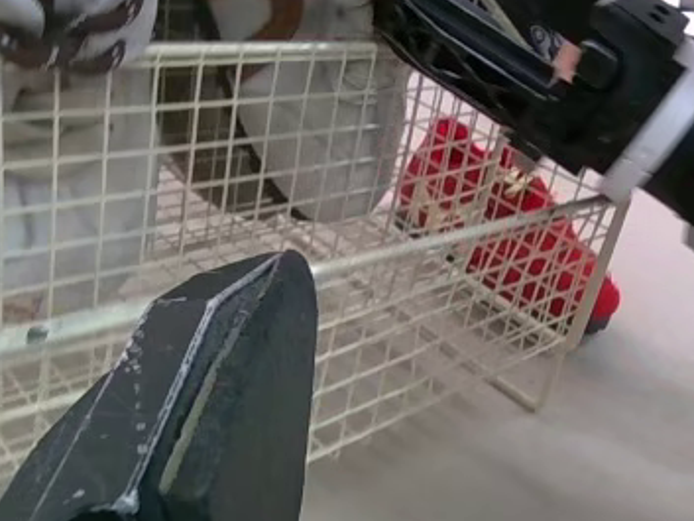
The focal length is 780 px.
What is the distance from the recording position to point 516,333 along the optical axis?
0.399m

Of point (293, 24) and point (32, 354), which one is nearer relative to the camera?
point (32, 354)

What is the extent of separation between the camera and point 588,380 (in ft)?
1.266

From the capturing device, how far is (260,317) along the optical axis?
0.255ft

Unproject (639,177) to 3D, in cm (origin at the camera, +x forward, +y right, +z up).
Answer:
(24.7, 9.7, 2.7)

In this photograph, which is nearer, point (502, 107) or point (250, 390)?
point (250, 390)

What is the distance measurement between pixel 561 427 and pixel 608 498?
0.046 m

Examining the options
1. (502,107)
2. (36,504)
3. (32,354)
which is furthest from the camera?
(502,107)

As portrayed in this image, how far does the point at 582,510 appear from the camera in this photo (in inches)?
11.91

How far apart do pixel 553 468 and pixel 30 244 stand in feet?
0.713

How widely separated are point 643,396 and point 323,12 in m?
0.247

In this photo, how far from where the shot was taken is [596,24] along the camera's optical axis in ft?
0.761

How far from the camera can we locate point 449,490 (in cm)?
30.4

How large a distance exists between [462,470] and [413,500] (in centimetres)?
2.9

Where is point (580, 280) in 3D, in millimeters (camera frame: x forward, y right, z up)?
(371, 115, -9)

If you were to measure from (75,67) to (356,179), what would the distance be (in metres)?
0.146

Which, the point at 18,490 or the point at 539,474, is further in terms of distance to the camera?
the point at 539,474

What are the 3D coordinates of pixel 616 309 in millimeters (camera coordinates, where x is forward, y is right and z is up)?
(458, 163, -30)

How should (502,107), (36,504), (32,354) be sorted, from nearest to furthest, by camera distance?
(36,504), (32,354), (502,107)

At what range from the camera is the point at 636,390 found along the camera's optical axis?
0.384 metres

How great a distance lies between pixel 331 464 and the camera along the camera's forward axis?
1.012 ft

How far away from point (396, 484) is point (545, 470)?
0.066 metres

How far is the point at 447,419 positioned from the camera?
34.3cm
